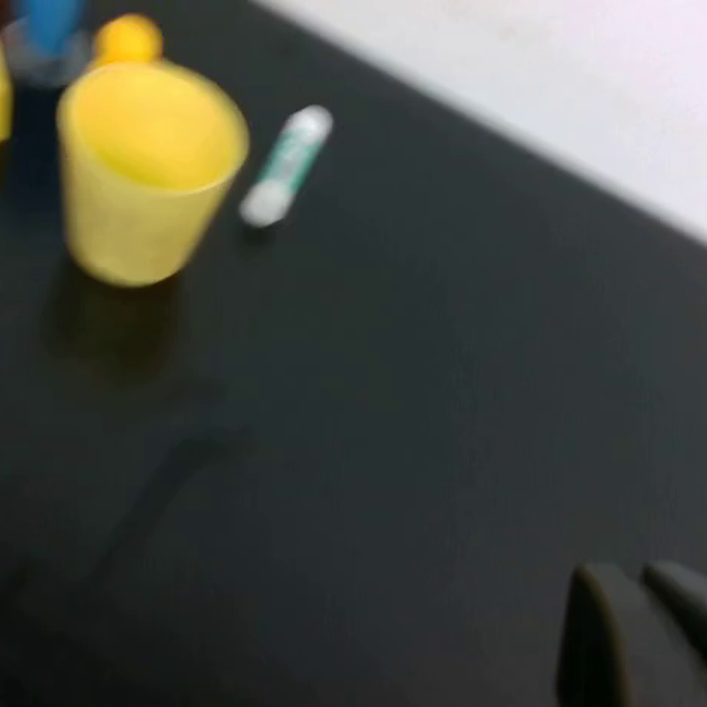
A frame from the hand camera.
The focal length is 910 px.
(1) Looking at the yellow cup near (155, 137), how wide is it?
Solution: 3.2 inches
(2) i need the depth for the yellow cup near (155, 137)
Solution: 17.8 inches
